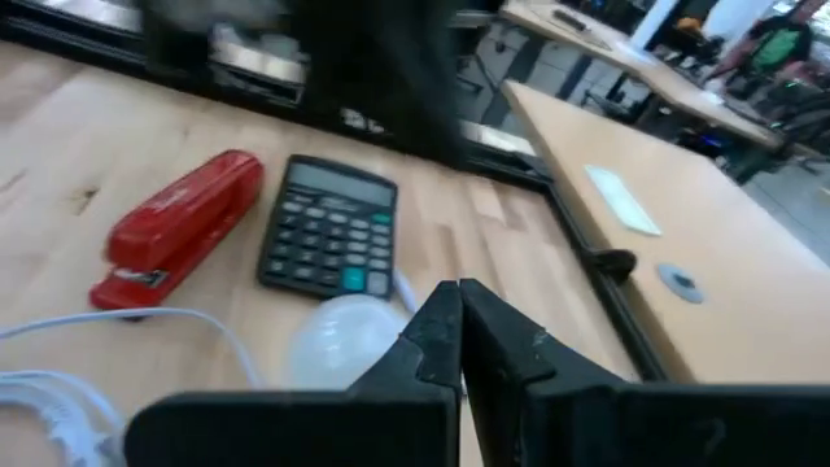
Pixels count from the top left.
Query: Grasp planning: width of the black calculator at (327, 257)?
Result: 0.116 m
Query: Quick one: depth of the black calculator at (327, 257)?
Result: 0.374 m
